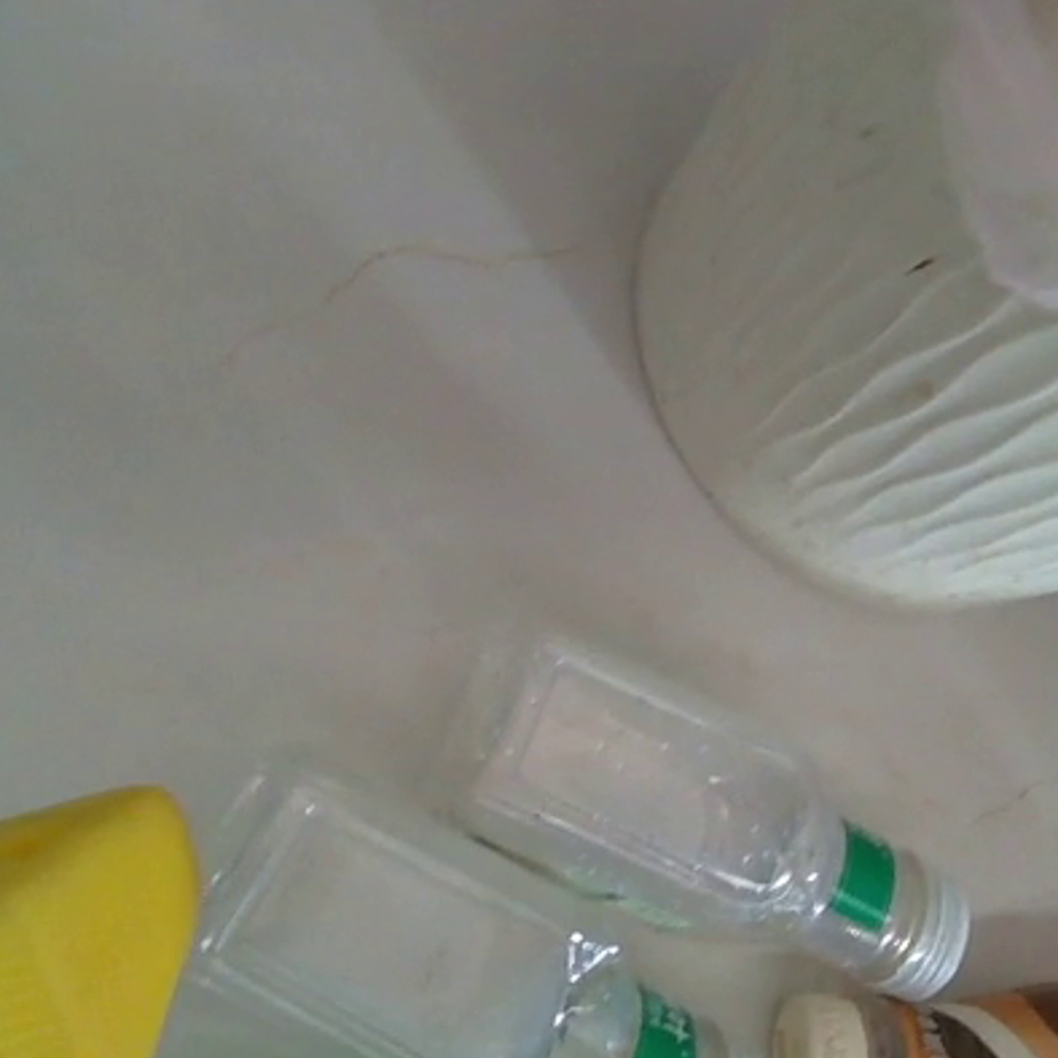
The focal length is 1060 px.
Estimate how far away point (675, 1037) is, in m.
0.271
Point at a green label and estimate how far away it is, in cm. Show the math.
Position in the image: (860, 898)
Edges: (856, 925), (875, 839)
Apparent size = sqrt((875 - 856)^2 + (925 - 839)^2) = 88 px
Real size: about 2.4 cm
Distance = focal length * real size / apparent size = 1060 * 2.4 / 88 = 28.9 cm
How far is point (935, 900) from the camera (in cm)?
30.8
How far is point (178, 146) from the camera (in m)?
0.336
